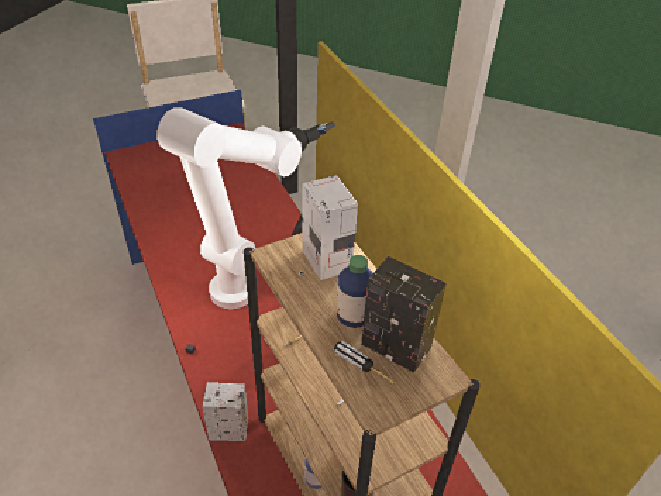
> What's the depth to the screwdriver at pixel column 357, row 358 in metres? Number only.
0.99
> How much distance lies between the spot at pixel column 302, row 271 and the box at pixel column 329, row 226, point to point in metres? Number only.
0.14
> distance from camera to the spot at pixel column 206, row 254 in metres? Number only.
1.78
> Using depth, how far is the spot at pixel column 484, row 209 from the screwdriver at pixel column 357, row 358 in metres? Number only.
0.96
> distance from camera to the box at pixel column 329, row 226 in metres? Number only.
1.06
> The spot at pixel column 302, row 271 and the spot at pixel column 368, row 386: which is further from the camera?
spot at pixel column 302, row 271
